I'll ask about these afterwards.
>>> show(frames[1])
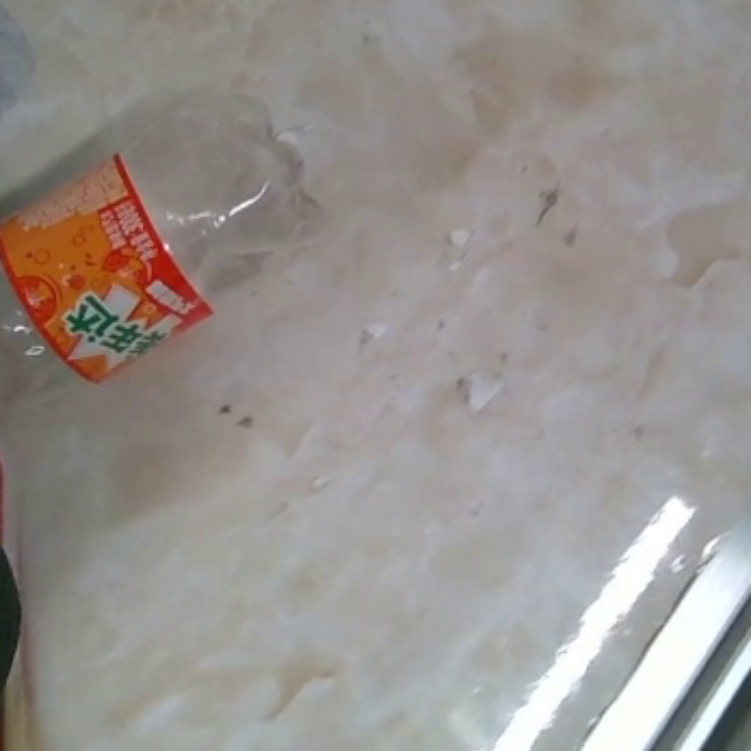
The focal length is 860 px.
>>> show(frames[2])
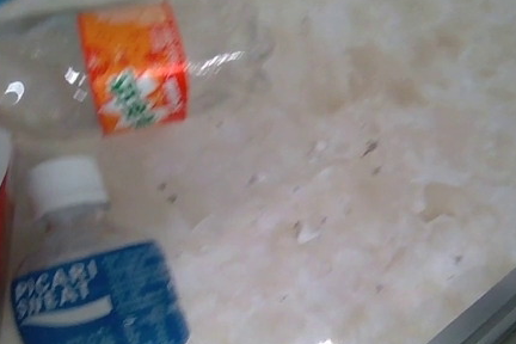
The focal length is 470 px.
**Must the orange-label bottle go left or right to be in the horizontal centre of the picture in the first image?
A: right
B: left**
A

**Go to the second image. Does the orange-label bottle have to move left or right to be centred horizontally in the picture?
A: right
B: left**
A

